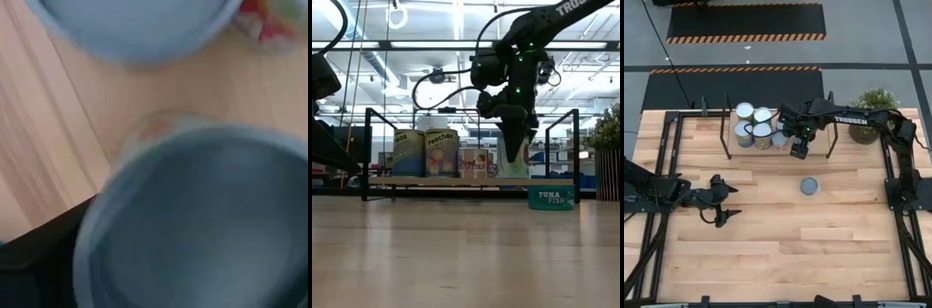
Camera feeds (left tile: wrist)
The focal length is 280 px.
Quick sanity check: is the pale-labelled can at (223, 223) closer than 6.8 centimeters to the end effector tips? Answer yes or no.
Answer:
yes
